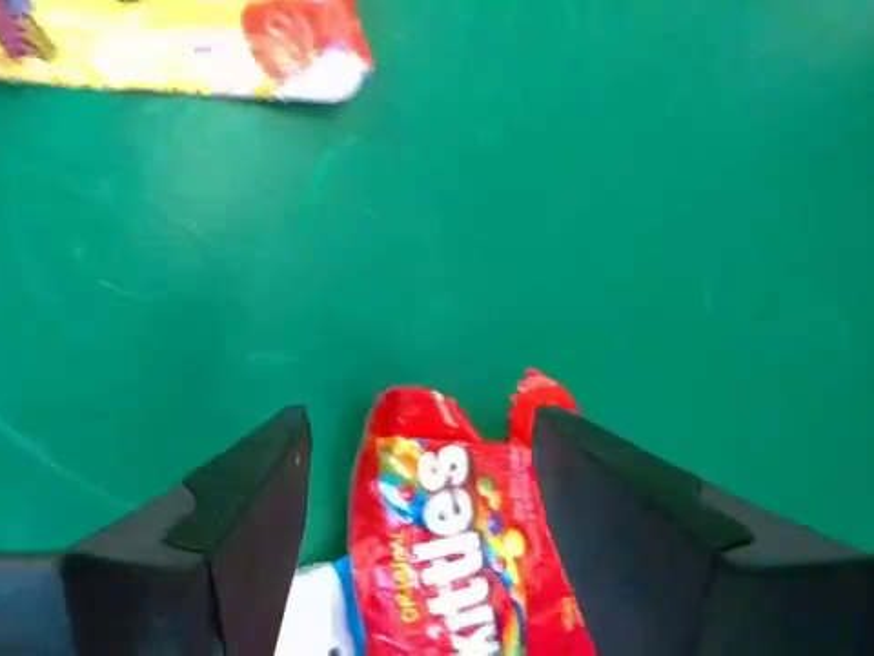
A cursor meant for the red candy packet @ (463, 585) was placed on the yellow packet @ (252, 48) by mistake. Which direction, as seen in this photo, corrects it: left or right? Return JSON.
Answer: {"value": "right"}
To tow the red candy packet @ (463, 585) farther from the yellow packet @ (252, 48), which way should the robot drag it, right or left? Return JSON.
Answer: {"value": "right"}
Which side of the photo, top or bottom, should a crop start from so that the yellow packet @ (252, 48) disappears before the red candy packet @ (463, 585)? Return JSON.
Answer: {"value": "top"}
